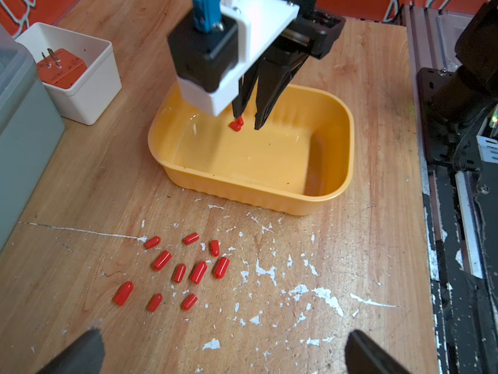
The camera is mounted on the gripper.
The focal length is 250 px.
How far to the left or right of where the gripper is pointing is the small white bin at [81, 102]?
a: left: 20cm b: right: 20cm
a

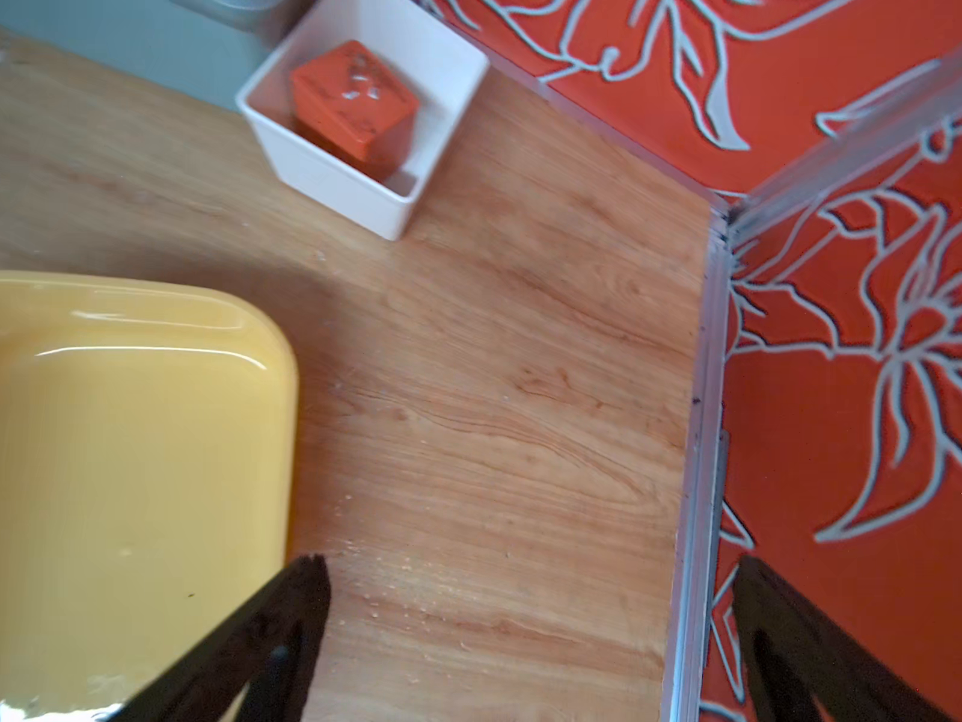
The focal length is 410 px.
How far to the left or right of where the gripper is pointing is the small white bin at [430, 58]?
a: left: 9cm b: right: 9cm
a

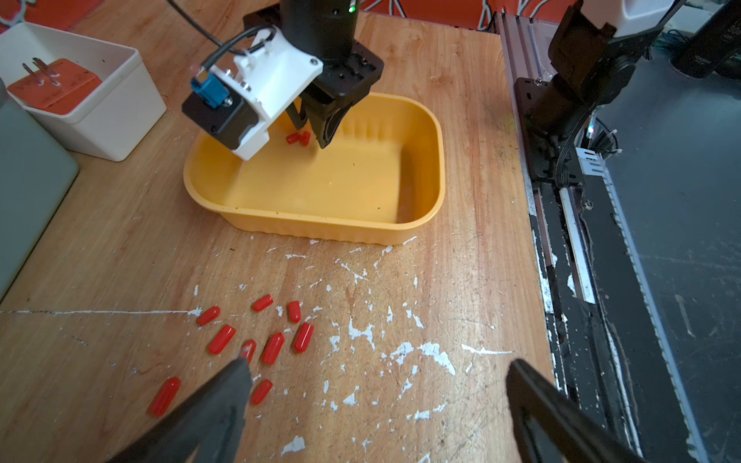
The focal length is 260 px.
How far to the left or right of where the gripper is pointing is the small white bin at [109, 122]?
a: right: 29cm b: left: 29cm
b

